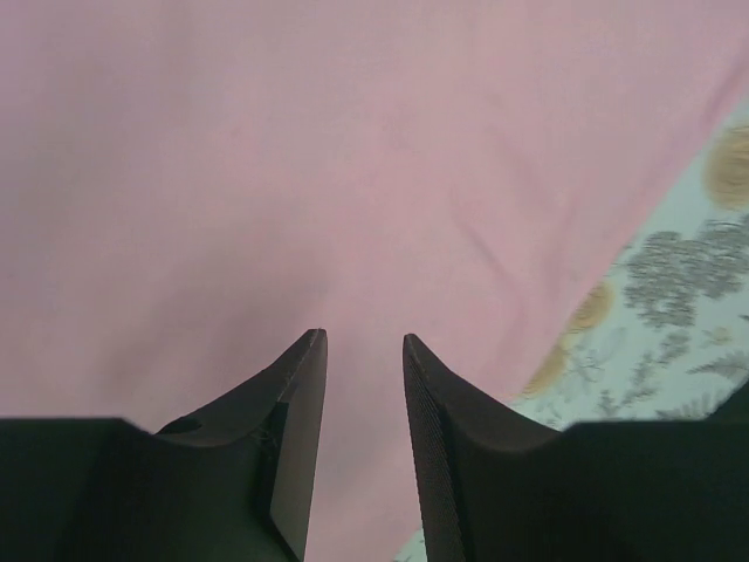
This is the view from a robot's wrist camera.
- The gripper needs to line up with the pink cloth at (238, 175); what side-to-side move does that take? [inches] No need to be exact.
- Roughly 2 in to the left.
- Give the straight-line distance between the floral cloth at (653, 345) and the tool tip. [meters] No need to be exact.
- Close to 0.19 m.
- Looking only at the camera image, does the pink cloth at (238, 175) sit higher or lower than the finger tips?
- In the camera image, the pink cloth at (238, 175) appears higher than the finger tips.
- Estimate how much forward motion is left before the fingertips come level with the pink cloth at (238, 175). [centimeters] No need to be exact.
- Around 8 cm to go.
